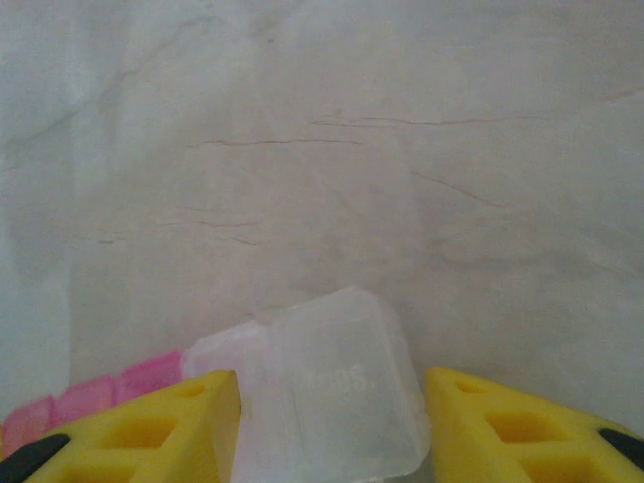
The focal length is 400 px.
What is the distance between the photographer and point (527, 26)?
11.0 cm

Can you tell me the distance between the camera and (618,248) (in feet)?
0.300

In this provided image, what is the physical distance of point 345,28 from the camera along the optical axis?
136 millimetres

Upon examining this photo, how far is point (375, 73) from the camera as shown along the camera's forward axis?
128mm

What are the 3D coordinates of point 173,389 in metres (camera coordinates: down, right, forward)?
(0.030, -0.029, 0.080)

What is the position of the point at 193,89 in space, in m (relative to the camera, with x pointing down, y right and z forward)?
(-0.064, -0.051, 0.162)

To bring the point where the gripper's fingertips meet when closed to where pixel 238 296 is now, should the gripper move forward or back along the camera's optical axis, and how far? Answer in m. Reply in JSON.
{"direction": "forward", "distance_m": 0.040}

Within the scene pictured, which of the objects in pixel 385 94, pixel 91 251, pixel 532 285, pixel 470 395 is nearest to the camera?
pixel 470 395

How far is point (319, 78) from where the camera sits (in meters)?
0.137

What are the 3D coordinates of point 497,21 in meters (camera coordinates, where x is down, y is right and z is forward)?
(-0.064, 0.053, 0.114)

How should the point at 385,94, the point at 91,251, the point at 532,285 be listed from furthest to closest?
the point at 91,251
the point at 385,94
the point at 532,285

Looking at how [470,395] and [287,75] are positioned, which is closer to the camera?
[470,395]

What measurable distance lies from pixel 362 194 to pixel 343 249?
0.018 m

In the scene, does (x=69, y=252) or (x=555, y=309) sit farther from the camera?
(x=69, y=252)

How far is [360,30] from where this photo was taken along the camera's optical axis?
13.3cm

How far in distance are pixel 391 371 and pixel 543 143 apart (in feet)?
0.232

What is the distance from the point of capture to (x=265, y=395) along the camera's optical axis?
0.105 meters

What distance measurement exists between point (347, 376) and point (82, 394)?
11.7 centimetres

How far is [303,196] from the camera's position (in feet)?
0.427

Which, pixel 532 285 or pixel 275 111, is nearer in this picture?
pixel 532 285

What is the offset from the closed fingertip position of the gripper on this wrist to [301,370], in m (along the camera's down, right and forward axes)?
(-0.002, -0.006, 0.010)

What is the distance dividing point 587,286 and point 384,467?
0.213ft

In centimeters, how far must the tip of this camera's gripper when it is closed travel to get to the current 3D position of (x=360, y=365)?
1.2

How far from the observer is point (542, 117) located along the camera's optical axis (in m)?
0.104

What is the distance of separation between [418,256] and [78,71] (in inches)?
7.80

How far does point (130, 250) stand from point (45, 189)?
73mm

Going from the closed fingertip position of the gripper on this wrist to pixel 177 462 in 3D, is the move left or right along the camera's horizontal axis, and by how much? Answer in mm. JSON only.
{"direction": "left", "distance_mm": 23}
